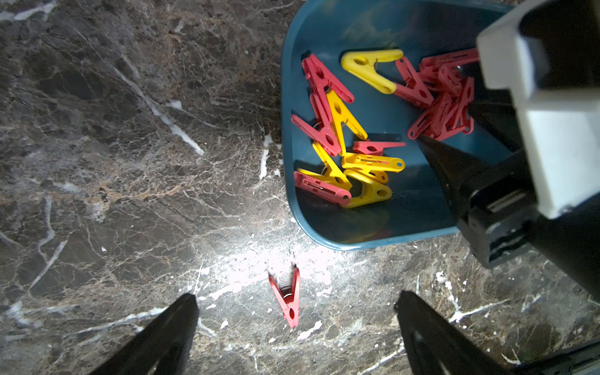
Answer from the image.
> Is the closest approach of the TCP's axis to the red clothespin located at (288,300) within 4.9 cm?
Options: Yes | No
No
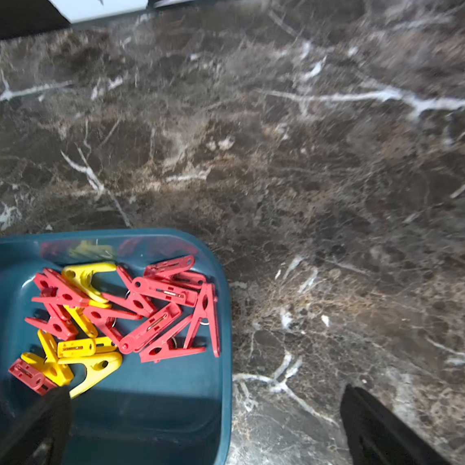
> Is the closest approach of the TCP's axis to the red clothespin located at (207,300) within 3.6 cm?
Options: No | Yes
No
